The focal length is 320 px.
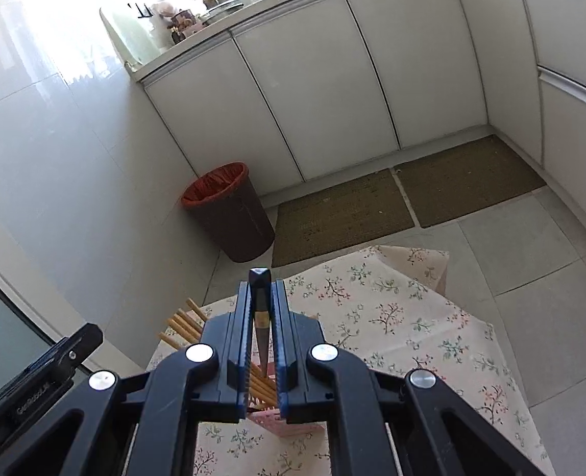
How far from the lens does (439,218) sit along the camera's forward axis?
913mm

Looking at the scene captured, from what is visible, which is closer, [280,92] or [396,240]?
[396,240]

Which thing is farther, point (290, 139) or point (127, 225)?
point (290, 139)

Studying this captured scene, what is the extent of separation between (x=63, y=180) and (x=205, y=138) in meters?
0.616

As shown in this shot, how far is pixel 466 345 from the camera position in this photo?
14.31 inches

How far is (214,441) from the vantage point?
393mm

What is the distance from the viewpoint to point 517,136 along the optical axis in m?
0.824

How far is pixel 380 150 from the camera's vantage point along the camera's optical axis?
3.750 ft

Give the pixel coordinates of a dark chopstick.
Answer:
(260, 317)

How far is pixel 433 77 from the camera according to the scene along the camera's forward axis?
930 millimetres

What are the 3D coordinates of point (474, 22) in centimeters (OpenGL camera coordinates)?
(63.0, 69.0, -73.0)

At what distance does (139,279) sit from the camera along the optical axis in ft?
2.656

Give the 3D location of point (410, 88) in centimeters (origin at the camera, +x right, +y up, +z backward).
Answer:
(42.7, 51.6, -96.5)

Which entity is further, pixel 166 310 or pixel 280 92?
pixel 280 92

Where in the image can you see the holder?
[293, 427]

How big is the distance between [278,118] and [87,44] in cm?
73.7

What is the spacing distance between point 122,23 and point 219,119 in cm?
58.9

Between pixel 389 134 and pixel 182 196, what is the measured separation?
0.795 meters

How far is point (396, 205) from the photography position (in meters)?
1.042
